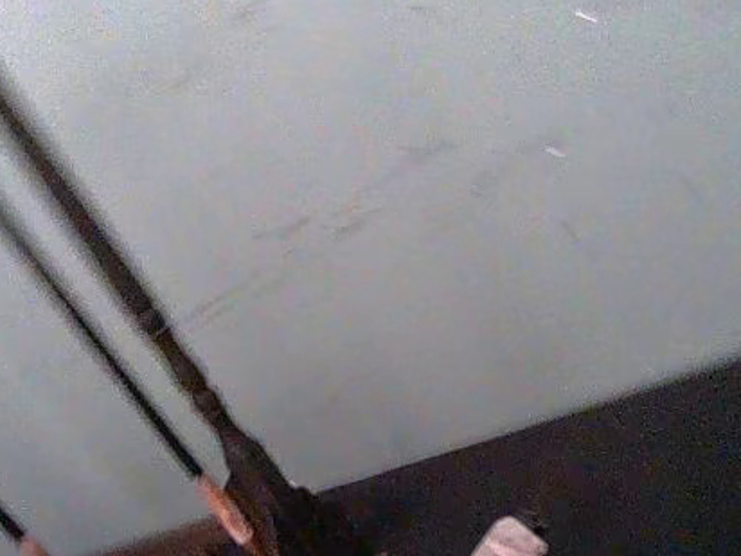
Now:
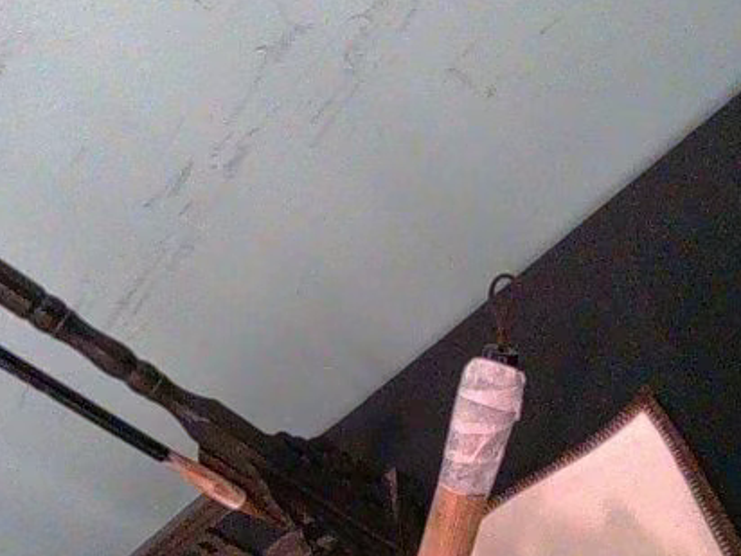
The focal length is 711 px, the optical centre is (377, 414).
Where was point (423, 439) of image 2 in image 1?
[421, 533]
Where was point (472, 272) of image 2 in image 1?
[517, 399]
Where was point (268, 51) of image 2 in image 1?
[414, 152]
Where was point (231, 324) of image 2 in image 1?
[286, 364]
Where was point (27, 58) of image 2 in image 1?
[207, 83]
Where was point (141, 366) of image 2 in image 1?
[208, 393]
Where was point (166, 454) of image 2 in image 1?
[198, 474]
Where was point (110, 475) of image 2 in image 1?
[122, 453]
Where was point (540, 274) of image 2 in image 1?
[578, 424]
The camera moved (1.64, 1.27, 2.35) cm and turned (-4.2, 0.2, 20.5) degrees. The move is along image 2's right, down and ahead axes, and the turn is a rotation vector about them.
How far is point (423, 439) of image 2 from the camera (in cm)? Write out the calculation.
Match in image 1: (421, 533)
Lens distortion: small
Without the rotation = (421, 533) rotated by (4.2, -0.2, -20.5) degrees = (448, 459)
Shift in x = 448 − 423 = 25 px
Pixels from centre = 448 − 377 = 71 px
Depth = (focal length × move right − pixels from centre × move ahead) / shift = (711 × 1.64 − 71 × 2.35) / 25 = (1166.04 − 166.85) / 25 = 999.19 / 25 = 40.0 cm
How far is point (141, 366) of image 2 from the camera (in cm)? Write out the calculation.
Match in image 1: (208, 393)
Lens distortion: small
Without the rotation = (208, 393) rotated by (4.2, -0.2, -20.5) degrees = (199, 403)
Shift in x = 199 − 141 = 58 px
Pixels from centre = 199 − 377 = -178 px
Depth = (focal length × move right − pixels from centre × move ahead) / shift = (711 × 1.64 − (-178) × 2.35) / 58 = (1166.04 − (-418.3)) / 58 = 1584.34 / 58 = 27.3 cm
